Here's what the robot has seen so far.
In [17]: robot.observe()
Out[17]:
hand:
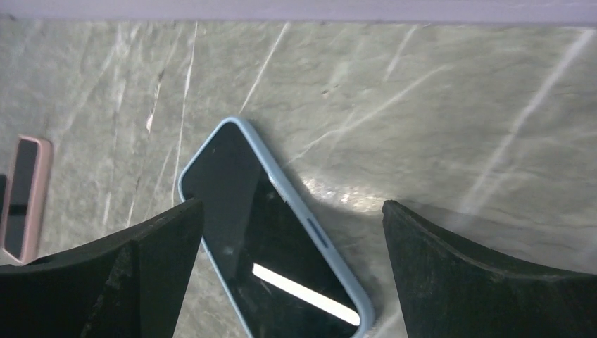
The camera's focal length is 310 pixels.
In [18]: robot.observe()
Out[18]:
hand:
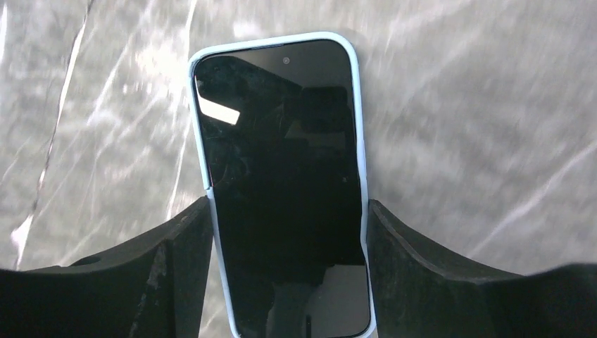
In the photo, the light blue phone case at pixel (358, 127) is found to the right of the gripper.
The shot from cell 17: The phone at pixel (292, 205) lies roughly 2.1 cm from the fingertips.
